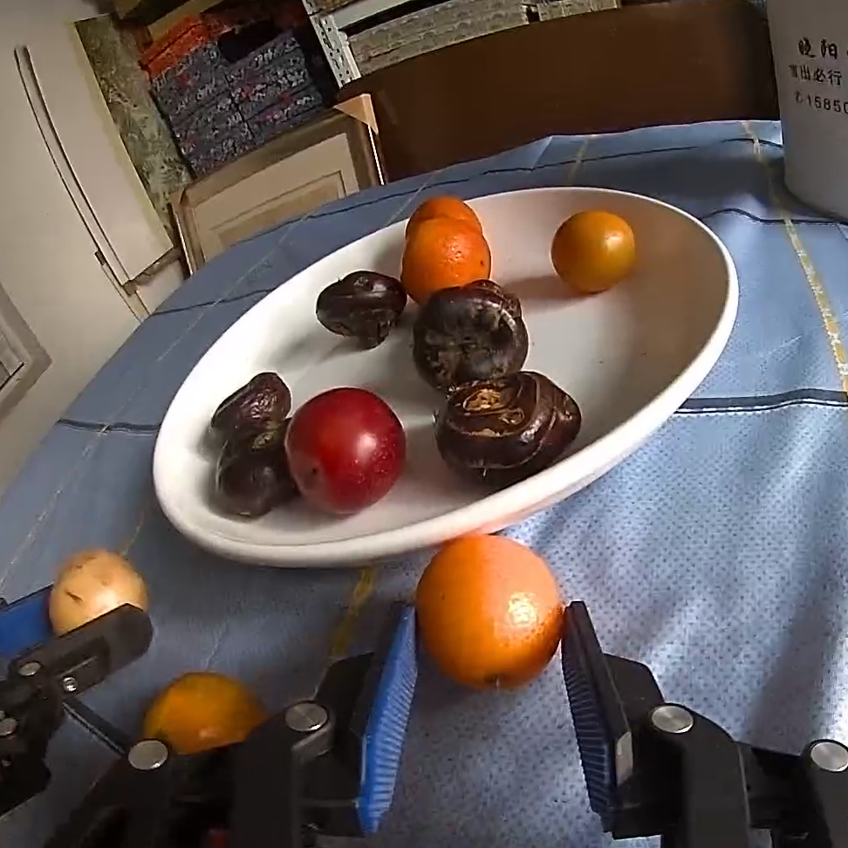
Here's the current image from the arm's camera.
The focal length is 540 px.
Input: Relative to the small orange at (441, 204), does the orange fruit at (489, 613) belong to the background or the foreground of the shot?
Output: the foreground
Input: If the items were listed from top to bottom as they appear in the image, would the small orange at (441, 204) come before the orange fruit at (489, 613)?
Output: yes
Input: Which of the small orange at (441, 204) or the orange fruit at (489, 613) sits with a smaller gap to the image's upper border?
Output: the small orange
